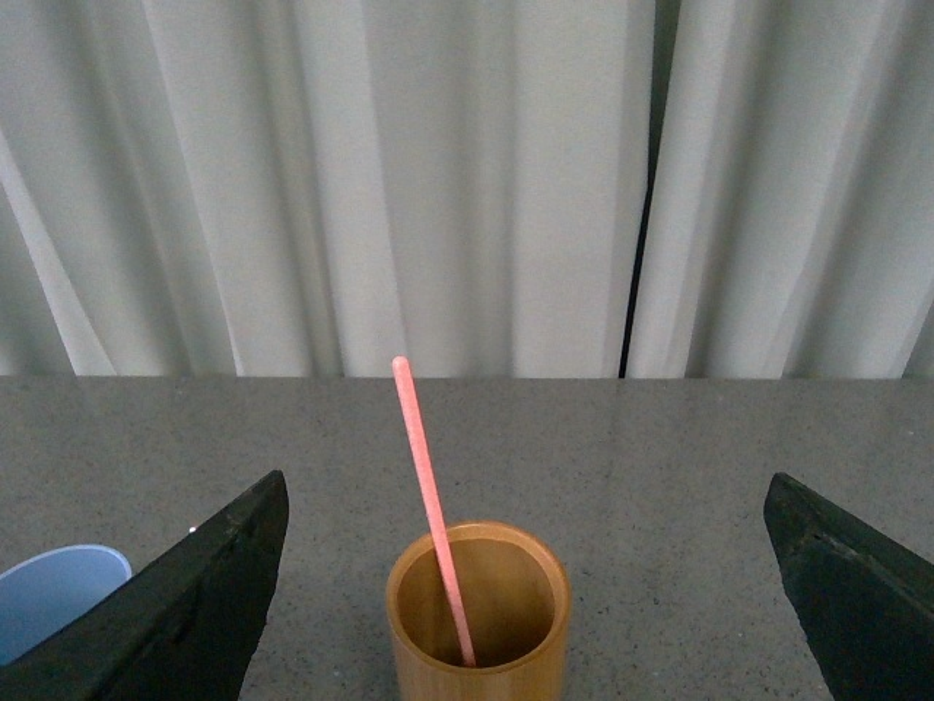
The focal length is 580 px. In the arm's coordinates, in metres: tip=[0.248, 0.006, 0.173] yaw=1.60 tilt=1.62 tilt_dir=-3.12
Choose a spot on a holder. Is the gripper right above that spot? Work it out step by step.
Holder: at (477, 621)
Going straight down, the gripper lands: below the image
Offset right in the image: about -0.008 m
Offset up in the image: about 0.134 m
Image right, in the arm's axes = (cos(yaw), sin(yaw)) = (cos(1.60), sin(1.60)) = (-0.029, 1.000)
Image up, in the arm's axes = (-sin(yaw), cos(yaw)) = (-1.000, -0.029)
Move = offset right * image right + offset up * image up = -0.008 * (-0.029, 1.000) + 0.134 * (-1.000, -0.029) = (-0.134, -0.012) m
New position = tip + move = (0.248, 0.006) + (-0.134, -0.012) = (0.114, -0.006) m
Length of the move = sqrt((-0.134)^2 + (-0.012)^2) = 0.135 m
Lined up (within 0.02 m)? 0.135 >= 0.02, so no
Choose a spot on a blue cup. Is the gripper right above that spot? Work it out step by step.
Blue cup: at (51, 592)
Going straight down, the gripper lands: below the image
Offset right in the image: about -0.231 m
Offset up in the image: about 0.135 m
Image right, in the arm's axes = (cos(yaw), sin(yaw)) = (cos(1.60), sin(1.60)) = (-0.029, 1.000)
Image up, in the arm's axes = (-sin(yaw), cos(yaw)) = (-1.000, -0.029)
Move = offset right * image right + offset up * image up = -0.231 * (-0.029, 1.000) + 0.135 * (-1.000, -0.029) = (-0.128, -0.235) m
New position = tip + move = (0.248, 0.006) + (-0.128, -0.235) = (0.120, -0.229) m
Length of the move = sqrt((-0.128)^2 + (-0.235)^2) = 0.268 m
Lined up (within 0.02 m)? 0.268 >= 0.02, so no
